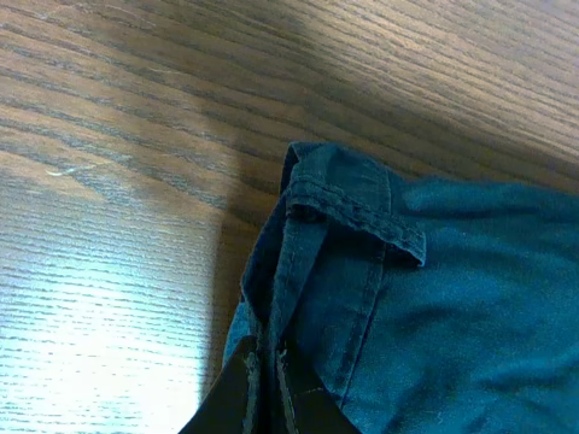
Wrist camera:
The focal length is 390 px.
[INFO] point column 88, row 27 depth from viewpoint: 17.8 cm
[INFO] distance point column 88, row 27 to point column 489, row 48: 23.3 cm
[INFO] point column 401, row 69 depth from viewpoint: 23.4 cm
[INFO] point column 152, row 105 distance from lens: 19.1 cm
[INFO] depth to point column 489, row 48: 25.2 cm
